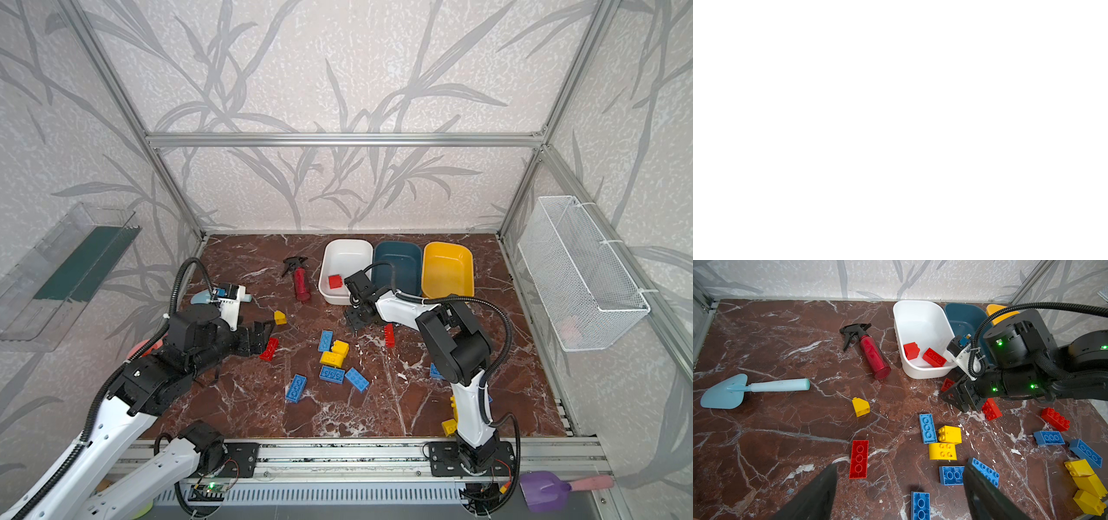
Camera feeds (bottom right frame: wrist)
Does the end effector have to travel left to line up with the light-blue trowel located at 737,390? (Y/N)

Y

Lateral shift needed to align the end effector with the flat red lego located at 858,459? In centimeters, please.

Estimate: 7.7 centimeters to the left.

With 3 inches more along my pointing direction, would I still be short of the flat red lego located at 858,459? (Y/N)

Y

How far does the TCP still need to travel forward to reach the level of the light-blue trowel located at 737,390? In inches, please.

8.0 inches in the pointing direction.

